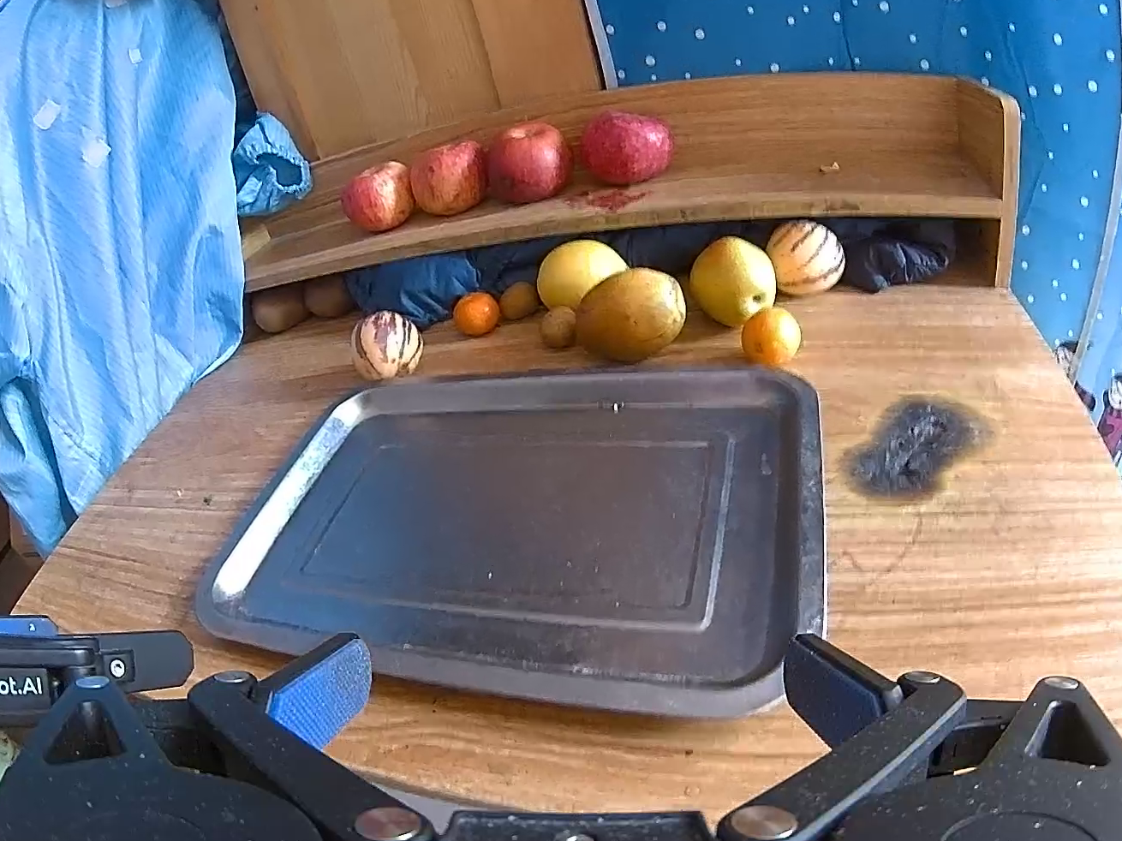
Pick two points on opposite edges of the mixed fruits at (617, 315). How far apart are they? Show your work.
Physical size ≈ 6.6 cm
Endpoints: (575, 315), (686, 315)
Apparent size = 686 − 575 = 111 px
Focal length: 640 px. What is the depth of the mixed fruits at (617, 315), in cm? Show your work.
Distance from the camera = focal length × physical size / apparent size = 640 × 6.6 / 111 = 38.1 cm
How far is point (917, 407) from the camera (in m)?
0.301
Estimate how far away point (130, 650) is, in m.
0.151
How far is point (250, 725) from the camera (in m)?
0.071
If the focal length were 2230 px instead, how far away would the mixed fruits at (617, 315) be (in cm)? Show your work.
Distance from the camera = focal length × physical size / apparent size = 2230 × 6.6 / 111 = 132.6 cm
